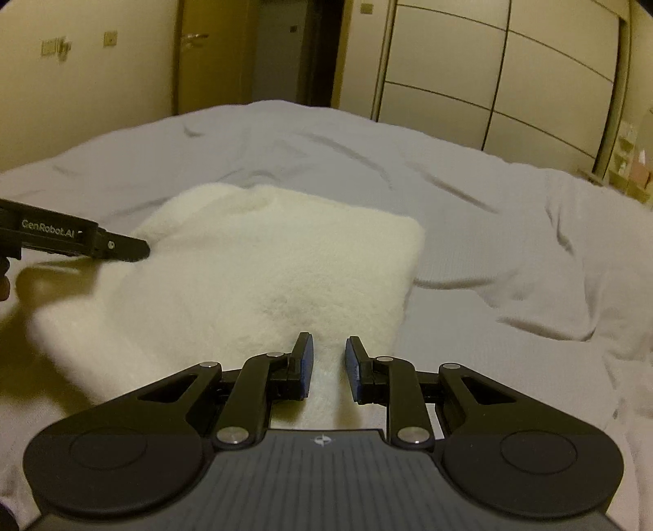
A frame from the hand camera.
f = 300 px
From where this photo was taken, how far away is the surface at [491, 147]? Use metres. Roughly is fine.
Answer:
Around 1.7 m.
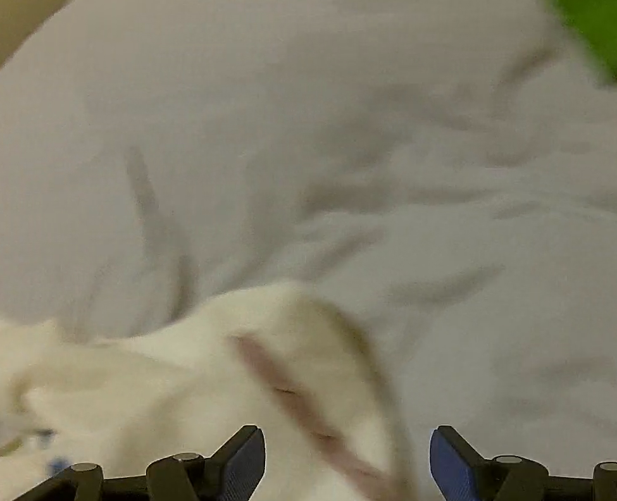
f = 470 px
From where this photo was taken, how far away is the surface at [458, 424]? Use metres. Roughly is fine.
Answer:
Around 0.2 m.
